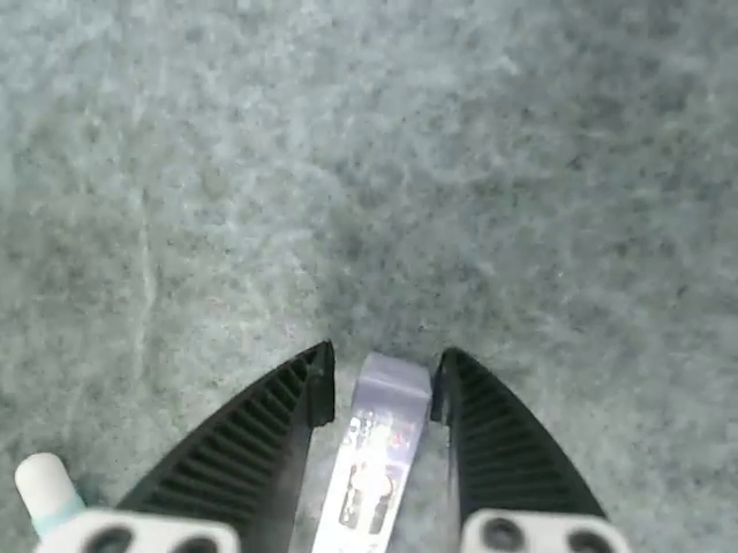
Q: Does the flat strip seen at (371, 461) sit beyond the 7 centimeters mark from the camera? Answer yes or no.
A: Yes.
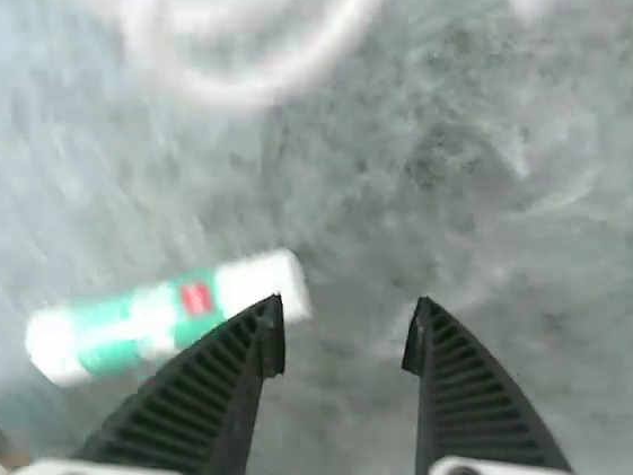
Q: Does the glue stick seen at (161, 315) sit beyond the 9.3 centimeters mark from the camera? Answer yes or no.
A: Yes.
